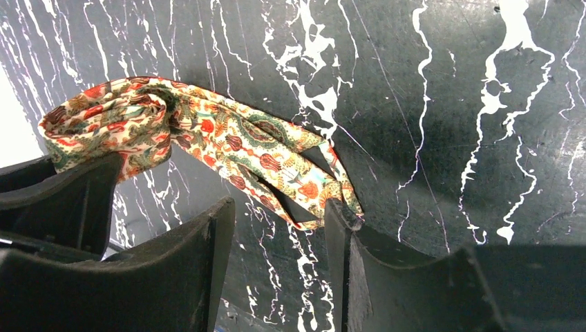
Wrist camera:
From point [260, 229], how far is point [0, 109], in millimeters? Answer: approximately 599mm
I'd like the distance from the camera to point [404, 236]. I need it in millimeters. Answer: approximately 191mm
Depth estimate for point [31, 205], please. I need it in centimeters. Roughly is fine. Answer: approximately 16cm
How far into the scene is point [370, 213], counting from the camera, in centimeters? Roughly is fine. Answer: approximately 20cm
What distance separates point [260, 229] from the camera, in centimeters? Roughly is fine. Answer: approximately 27cm
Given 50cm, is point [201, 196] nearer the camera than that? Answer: yes
